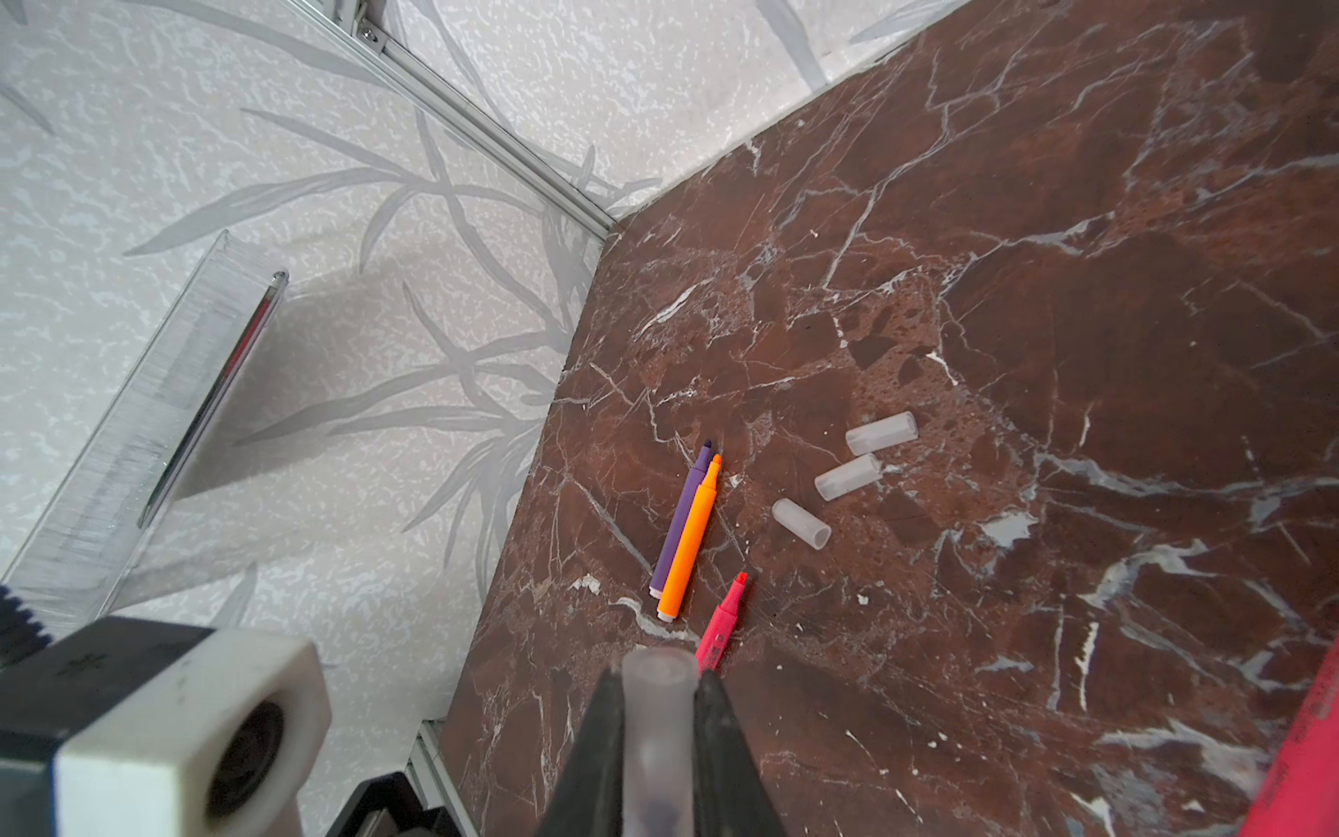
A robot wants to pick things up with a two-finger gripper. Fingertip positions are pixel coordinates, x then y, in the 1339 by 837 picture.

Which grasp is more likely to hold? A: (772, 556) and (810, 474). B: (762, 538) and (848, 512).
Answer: A

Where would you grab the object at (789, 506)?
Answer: [[768, 492], [849, 560]]

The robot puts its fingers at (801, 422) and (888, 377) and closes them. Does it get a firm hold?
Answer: No

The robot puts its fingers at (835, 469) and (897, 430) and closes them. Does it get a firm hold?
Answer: No

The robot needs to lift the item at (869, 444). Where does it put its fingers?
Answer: [[810, 502], [934, 407]]

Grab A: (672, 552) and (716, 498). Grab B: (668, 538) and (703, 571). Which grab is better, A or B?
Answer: B

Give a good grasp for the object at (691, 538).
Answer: [[657, 540], [720, 559]]

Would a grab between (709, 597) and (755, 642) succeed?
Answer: Yes

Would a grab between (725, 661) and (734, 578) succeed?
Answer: No

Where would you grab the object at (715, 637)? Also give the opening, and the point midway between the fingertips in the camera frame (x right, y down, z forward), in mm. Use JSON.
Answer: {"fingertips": [[704, 603], [752, 652]], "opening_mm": 51, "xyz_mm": [50, 129, 317]}

